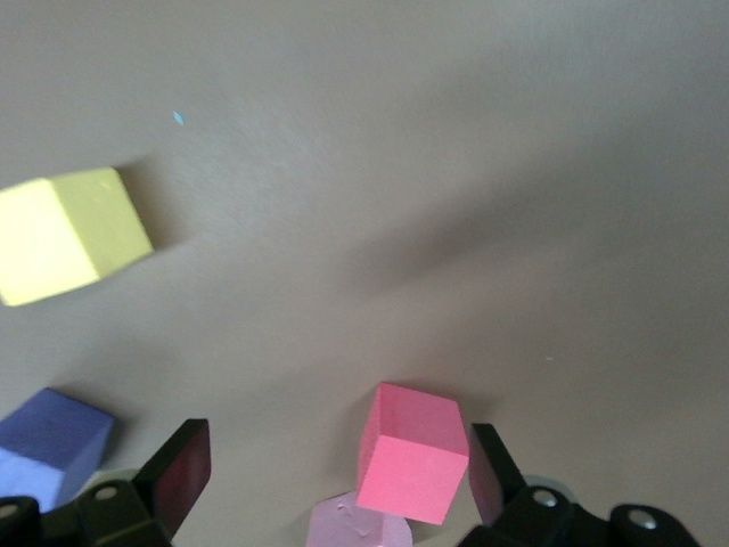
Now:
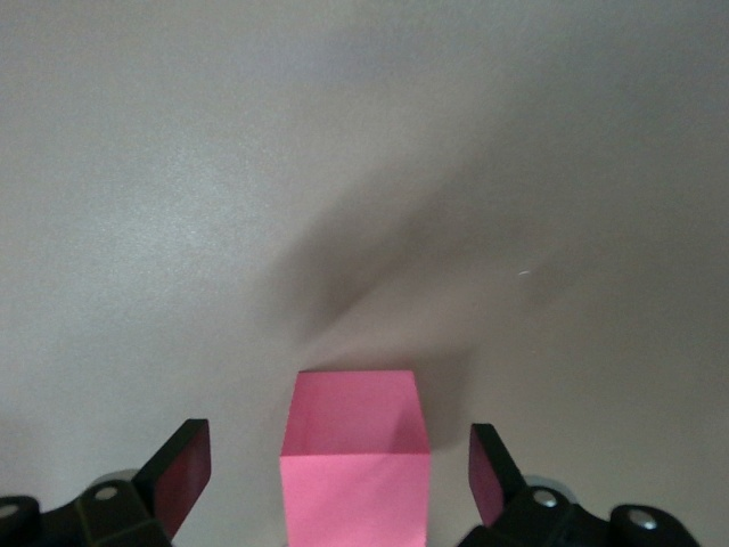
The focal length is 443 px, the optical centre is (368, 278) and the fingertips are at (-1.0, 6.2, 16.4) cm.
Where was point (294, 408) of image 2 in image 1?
[381, 405]
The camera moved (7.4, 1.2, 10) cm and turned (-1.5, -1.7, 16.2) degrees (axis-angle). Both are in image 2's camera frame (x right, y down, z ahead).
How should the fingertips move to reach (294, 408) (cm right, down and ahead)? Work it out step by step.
Match in image 1: (381, 405)
Lens distortion: small
With the camera's turn undone = (381, 405) rotated by (1.5, 1.7, -16.2) degrees = (427, 383)
Disparity in x = 427 - 294 = 133 px
Pixels from centre = 427 - 368 = 59 px
Depth = (focal length · move right - pixels from centre · move ahead) / disparity = (443 · 7.4 - 59 · 10) / 133 = (3278.2 - 590) / 133 = 2688.2 / 133 = 20.2 cm
Right of the camera = (x - centre x) · depth / focal length = (294 - 368) · 20.2 / 443 = -3.4 cm
Down from the camera = (y - centre y) · depth / focal length = (408 - 278) · 20.2 / 443 = 5.9 cm
Offset = (right, down, depth) - fingertips = (-3.4, 5.9, 20.2) - (-1.0, 6.2, 16.4) = (-2.4, -0.3, 3.8) cm
Between the fingers? no
